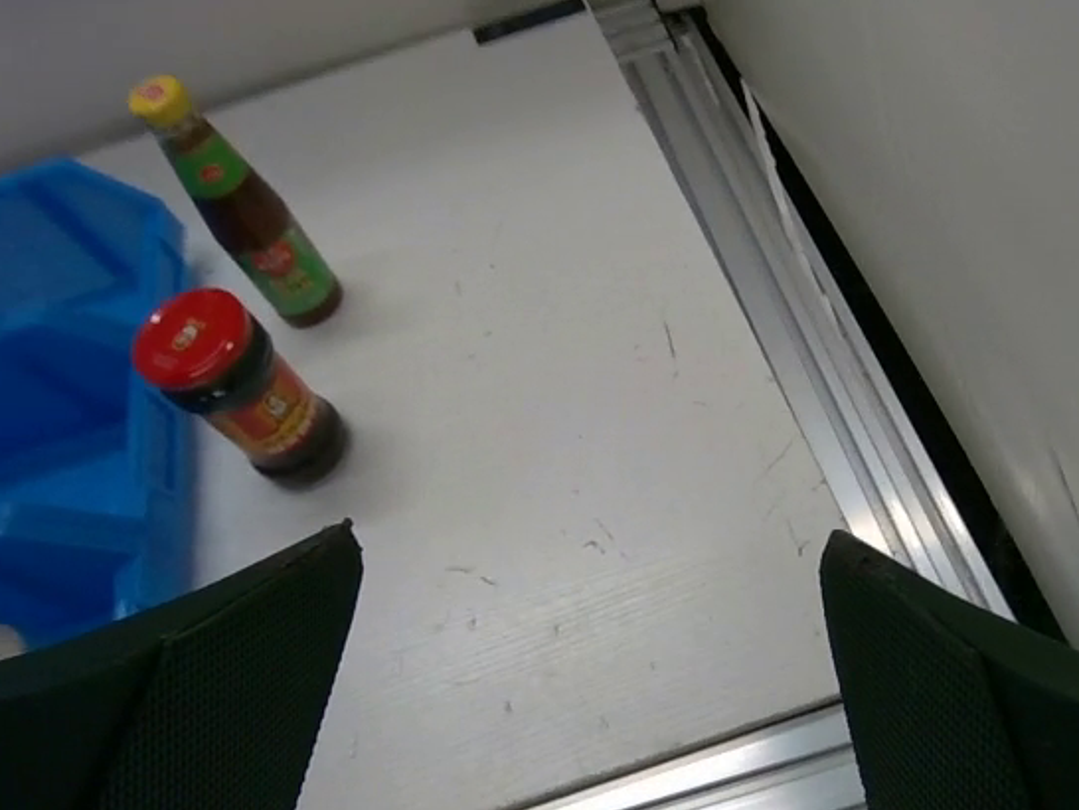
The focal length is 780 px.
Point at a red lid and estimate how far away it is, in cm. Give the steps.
Position in the image: (194, 336)
Edge pixels: (150, 380), (234, 297)
Span in pixels = √((234 - 150)² + (380 - 297)²) = 118 px
Actual span ≈ 6.4 cm
Distance = focal length · actual span / span in pixels = 780 · 6.4 / 118 = 42.3 cm
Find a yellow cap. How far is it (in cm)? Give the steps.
Position in the image: (159, 99)
Edge pixels: (139, 116), (183, 86)
Span in pixels = √((183 - 139)² + (116 - 86)²) = 53 px
Actual span ≈ 3.0 cm
Distance = focal length · actual span / span in pixels = 780 · 3.0 / 53 = 44.2 cm
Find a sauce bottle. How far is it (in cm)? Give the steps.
Position in the image: (244, 212)
Edge pixels: (135, 87), (329, 314)
Span in pixels = √((329 - 135)² + (314 - 87)²) = 299 px
Actual span ≈ 19.0 cm
Distance = focal length · actual span / span in pixels = 780 · 19.0 / 299 = 49.6 cm
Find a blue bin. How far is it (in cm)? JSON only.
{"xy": [89, 455], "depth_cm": 56.6}
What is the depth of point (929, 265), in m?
0.464
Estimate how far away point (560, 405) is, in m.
0.524
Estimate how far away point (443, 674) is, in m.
0.449
